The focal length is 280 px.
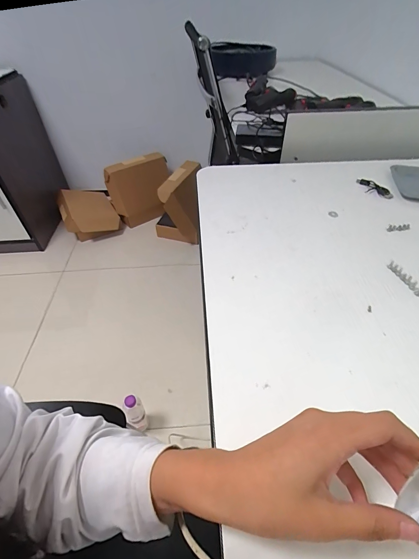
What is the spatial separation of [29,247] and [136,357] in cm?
87.3

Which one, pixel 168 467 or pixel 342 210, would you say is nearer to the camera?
pixel 168 467

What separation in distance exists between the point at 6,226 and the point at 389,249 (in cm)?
164.4

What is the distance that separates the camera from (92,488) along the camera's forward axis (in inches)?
8.46

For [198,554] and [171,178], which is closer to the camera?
[198,554]

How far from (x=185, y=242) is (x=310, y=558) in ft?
4.668

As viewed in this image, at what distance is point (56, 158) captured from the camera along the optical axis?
176.2cm

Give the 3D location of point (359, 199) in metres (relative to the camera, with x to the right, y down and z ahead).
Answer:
(0.270, -0.144, 0.504)

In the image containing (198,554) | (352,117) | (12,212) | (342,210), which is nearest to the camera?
(198,554)

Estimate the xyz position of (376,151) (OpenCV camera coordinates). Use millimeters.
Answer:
(402, -308, 674)

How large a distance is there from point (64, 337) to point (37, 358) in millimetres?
223

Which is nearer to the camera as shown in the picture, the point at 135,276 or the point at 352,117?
the point at 352,117

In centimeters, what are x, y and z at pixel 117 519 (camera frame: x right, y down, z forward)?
(-6.8, 17.7, 20.6)

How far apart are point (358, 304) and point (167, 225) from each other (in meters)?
1.312

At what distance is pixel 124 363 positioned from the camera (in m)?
1.782

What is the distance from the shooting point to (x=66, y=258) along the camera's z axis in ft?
5.005

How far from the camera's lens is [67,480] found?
21.6cm

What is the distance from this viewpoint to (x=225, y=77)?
3.556 feet

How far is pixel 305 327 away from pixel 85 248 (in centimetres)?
148.9

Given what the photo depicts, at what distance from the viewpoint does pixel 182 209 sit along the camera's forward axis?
143.4 cm

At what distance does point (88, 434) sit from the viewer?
0.823ft

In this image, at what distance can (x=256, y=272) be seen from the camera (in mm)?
376

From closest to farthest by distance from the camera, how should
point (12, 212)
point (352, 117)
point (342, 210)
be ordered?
point (342, 210)
point (352, 117)
point (12, 212)
